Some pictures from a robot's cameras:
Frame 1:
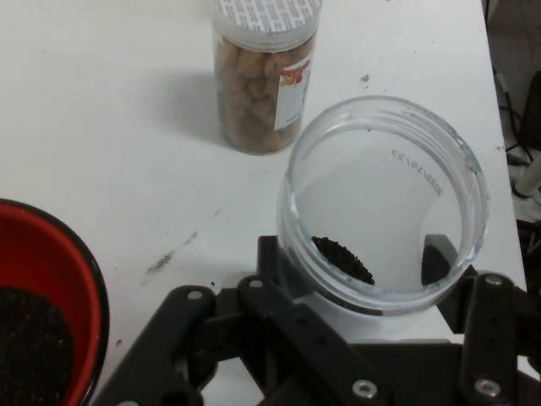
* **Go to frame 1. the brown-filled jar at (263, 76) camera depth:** 30.9 centimetres
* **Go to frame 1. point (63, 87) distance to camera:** 39.6 centimetres
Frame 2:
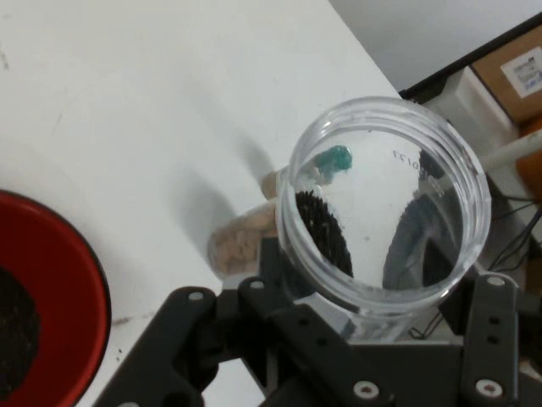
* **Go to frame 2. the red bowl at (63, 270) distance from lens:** 35.8 centimetres
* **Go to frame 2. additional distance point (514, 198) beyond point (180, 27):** 71.6 centimetres
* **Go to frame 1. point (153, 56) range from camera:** 41.6 centimetres
